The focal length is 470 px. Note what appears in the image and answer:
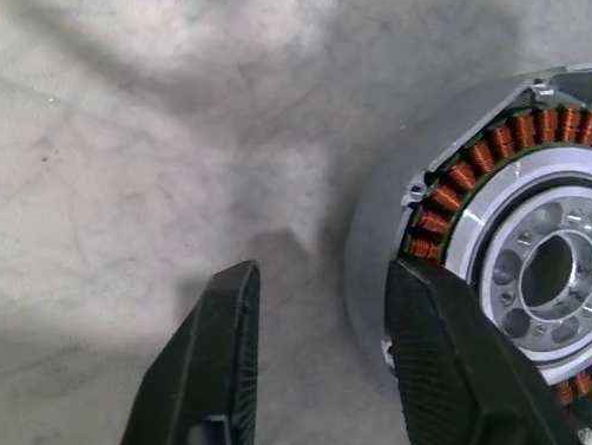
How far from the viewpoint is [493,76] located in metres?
0.128

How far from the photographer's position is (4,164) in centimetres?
9.2

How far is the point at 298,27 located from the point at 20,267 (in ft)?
0.266

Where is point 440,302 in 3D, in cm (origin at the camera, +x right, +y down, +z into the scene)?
(2.3, 1.3, 7.3)

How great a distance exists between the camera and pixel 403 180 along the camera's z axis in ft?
0.319

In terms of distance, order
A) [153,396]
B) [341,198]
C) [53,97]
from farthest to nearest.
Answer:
1. [341,198]
2. [53,97]
3. [153,396]

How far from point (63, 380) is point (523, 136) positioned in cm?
11.1

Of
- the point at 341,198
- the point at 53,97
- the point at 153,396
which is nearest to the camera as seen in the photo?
the point at 153,396

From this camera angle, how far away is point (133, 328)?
10.3cm

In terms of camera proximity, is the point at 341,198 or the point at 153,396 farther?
the point at 341,198

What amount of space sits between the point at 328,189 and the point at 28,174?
2.60 inches

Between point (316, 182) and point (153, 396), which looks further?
point (316, 182)

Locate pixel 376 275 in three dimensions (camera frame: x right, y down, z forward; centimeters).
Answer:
(1.7, 1.1, 9.8)

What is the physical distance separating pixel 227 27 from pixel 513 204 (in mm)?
73

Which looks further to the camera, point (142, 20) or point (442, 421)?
point (142, 20)

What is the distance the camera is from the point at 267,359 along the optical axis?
112mm

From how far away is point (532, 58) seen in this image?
5.21 inches

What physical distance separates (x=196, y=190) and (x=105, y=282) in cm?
2.8

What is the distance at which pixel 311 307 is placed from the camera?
0.379ft

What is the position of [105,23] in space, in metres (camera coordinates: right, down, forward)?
(-0.039, -0.041, 0.096)

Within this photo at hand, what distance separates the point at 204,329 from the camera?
6.9cm

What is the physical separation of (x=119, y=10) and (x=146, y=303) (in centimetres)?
6.3

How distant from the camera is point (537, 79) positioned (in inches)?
3.87
